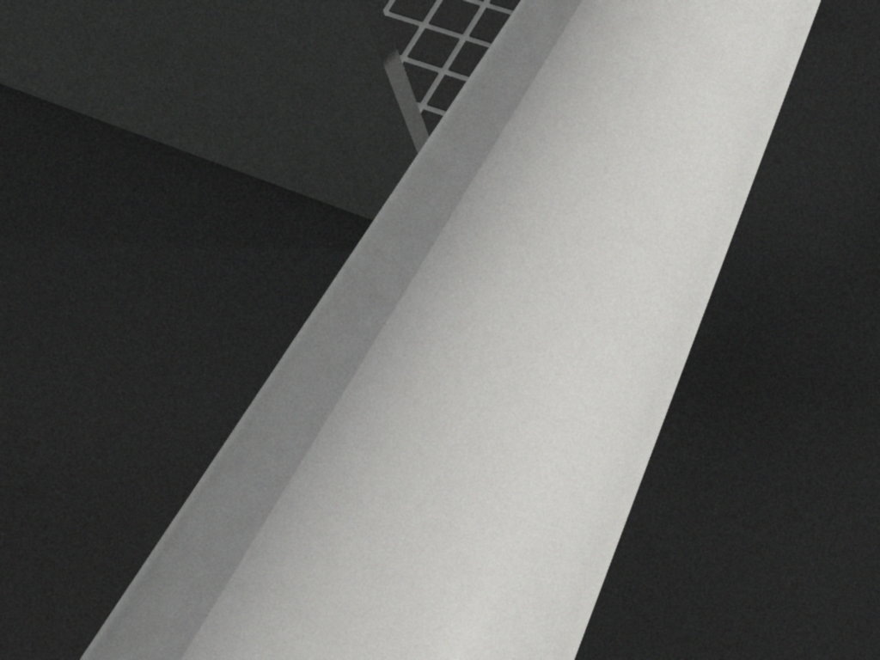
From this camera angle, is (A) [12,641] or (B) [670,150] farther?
(A) [12,641]

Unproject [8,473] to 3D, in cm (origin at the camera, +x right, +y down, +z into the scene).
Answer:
(-16.0, 5.3, 51.8)

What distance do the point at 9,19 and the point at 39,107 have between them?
0.241 feet

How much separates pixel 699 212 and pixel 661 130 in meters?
0.015

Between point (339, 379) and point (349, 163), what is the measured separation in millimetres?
331

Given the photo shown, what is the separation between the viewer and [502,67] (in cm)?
24.2

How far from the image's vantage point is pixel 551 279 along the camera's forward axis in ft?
0.650

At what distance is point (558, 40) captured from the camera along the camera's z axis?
240mm

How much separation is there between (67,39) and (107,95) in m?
0.040

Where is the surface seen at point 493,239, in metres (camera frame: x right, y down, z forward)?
(0.008, -0.013, 0.202)

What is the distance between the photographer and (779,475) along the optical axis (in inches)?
18.83

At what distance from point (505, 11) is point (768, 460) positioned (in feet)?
0.722

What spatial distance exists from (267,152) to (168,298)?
7.0cm

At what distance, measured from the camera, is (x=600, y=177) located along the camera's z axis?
21.5cm

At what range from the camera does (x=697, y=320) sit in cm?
22.6

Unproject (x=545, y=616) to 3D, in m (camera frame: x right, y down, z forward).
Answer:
(0.013, 0.035, 0.172)

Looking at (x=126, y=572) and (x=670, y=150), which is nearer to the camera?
(x=670, y=150)

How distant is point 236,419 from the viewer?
517 millimetres

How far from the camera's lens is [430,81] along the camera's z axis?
566mm

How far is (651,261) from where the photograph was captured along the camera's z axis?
0.212 m

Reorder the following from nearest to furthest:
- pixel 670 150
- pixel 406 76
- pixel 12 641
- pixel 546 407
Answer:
pixel 546 407 → pixel 670 150 → pixel 406 76 → pixel 12 641

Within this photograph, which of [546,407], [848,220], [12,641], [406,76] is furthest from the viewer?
[848,220]
